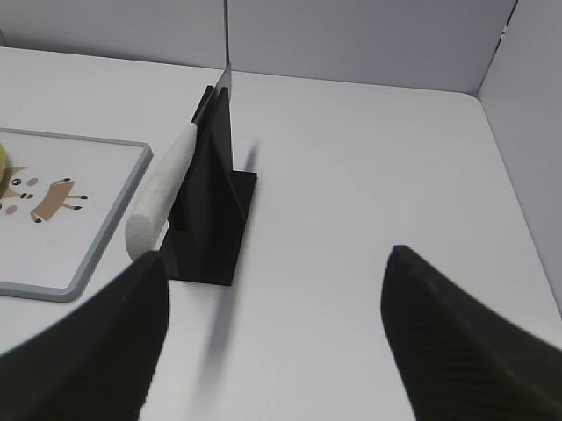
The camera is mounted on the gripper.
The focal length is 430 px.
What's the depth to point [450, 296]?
~8.9 cm

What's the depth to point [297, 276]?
~40.9 cm

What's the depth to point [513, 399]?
~6.4 cm

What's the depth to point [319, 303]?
~39.0 cm

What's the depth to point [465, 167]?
~53.2 cm

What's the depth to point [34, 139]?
~53.0 cm

